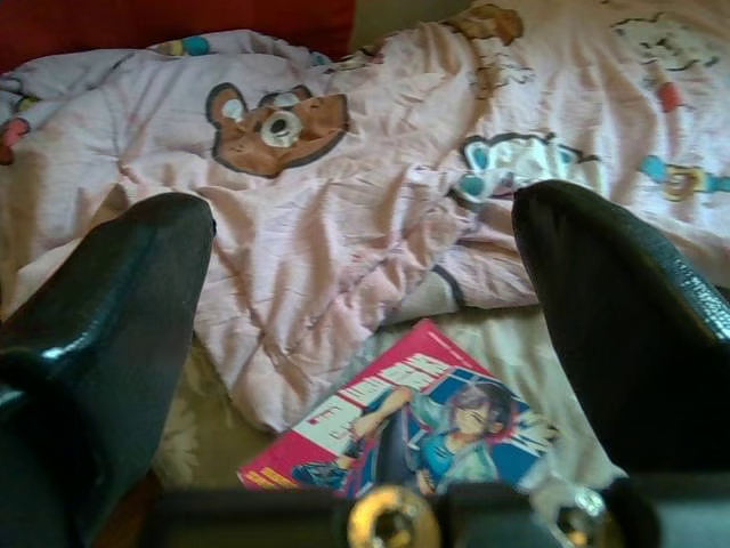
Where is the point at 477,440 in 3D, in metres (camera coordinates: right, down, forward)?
(0.078, 0.118, 0.313)

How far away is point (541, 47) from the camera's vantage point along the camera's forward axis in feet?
2.22

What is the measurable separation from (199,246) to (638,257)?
0.248 ft

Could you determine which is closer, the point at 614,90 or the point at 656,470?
the point at 656,470

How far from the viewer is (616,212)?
72mm

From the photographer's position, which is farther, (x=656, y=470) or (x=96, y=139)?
(x=96, y=139)

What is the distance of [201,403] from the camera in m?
0.34

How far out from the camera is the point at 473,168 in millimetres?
486

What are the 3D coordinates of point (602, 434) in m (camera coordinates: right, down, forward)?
(0.039, 0.027, 0.073)

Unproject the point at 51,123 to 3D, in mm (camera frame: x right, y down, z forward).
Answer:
(-279, -129, 411)

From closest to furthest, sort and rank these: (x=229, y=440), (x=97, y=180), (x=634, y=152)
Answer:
(x=229, y=440)
(x=97, y=180)
(x=634, y=152)

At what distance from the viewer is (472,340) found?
0.37 m

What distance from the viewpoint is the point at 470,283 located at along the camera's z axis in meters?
0.38

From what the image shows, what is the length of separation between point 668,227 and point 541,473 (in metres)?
0.23

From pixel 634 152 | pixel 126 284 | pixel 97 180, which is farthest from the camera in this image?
pixel 634 152

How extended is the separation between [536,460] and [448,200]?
0.22 meters

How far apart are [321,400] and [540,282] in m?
0.26

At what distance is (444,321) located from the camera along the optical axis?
0.38 meters

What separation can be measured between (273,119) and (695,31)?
69.2 cm

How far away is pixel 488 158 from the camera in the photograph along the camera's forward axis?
49.9 centimetres

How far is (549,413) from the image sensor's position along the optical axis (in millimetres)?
333

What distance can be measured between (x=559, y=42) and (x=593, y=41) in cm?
5.7

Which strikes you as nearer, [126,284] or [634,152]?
[126,284]
